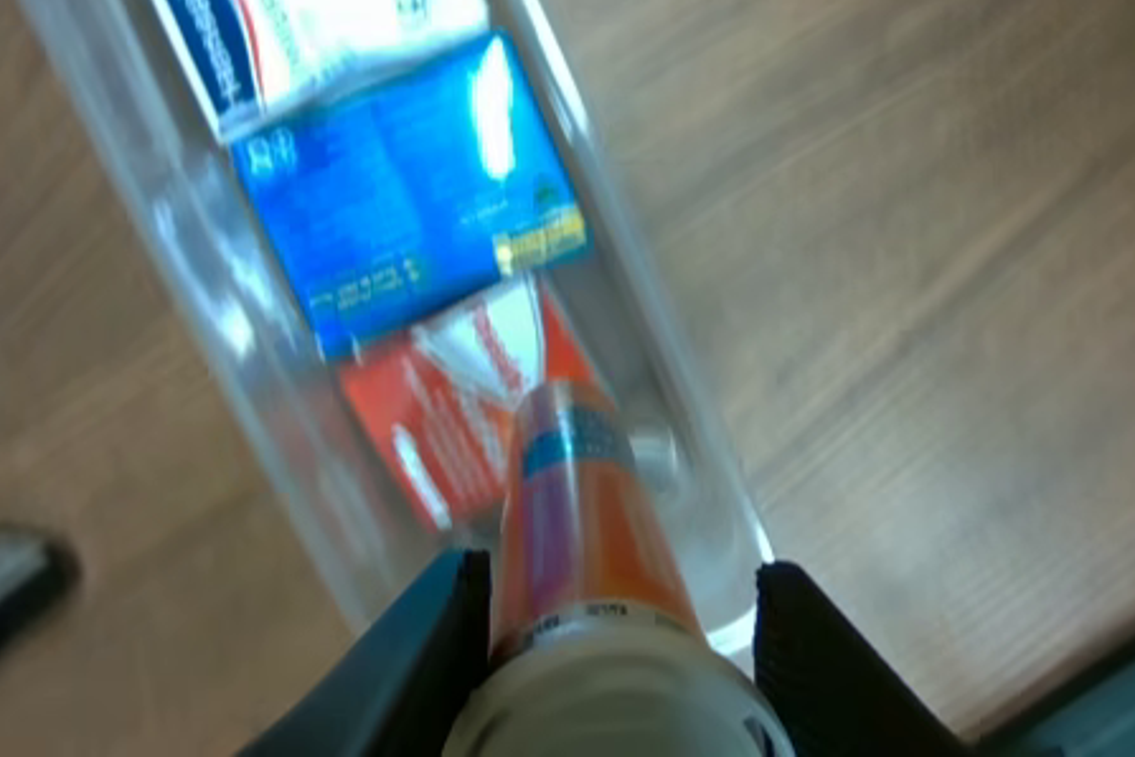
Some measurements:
Question: How far should the jaws open to grab the blue box?
Answer: I'd put it at 110 millimeters.

Question: Which sits closer to the camera, the blue box or the white cap at pixel (623, 692), in this frame?
Answer: That's the white cap.

